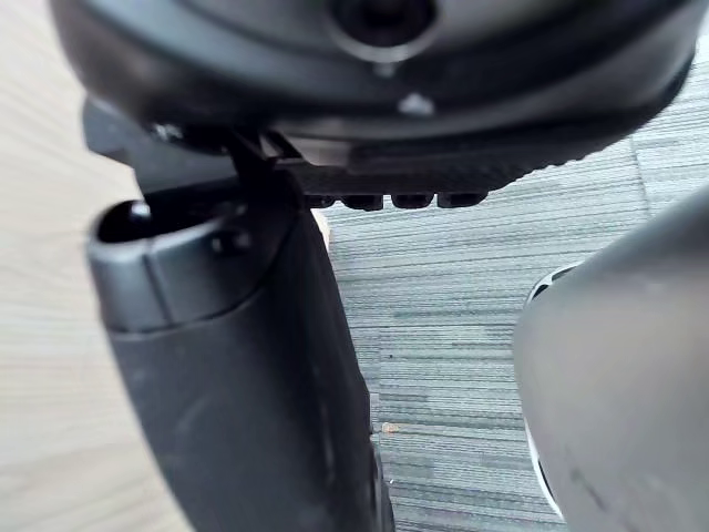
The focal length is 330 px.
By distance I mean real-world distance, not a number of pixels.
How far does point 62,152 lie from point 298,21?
1.066 feet

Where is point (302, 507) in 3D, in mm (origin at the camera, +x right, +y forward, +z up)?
(-9, 54, -38)

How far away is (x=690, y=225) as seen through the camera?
0.345ft

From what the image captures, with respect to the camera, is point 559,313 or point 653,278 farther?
point 559,313

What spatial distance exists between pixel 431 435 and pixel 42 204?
575 millimetres

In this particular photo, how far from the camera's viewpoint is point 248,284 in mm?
47

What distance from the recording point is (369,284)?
0.66 metres

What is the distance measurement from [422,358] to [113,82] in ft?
1.96

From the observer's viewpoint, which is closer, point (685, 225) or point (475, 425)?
point (685, 225)

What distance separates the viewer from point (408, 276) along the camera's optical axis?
2.087 ft

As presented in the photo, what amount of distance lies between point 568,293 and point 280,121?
113mm

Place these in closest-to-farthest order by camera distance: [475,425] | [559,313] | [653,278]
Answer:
[653,278], [559,313], [475,425]

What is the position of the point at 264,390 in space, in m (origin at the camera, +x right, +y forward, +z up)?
(-0.014, 0.049, -0.017)

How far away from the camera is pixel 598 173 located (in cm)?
56.5

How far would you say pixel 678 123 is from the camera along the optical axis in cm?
53.7

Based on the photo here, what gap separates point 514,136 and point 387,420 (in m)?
0.61

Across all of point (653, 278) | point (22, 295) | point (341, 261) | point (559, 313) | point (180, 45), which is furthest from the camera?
point (341, 261)

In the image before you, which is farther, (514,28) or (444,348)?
(444,348)

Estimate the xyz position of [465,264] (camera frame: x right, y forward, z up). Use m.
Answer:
(0.187, 0.607, 0.013)

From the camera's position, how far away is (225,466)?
0.168 feet

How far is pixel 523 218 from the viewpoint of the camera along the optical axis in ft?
1.94

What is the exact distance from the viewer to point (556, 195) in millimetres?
581

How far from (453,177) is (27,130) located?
34.0 centimetres
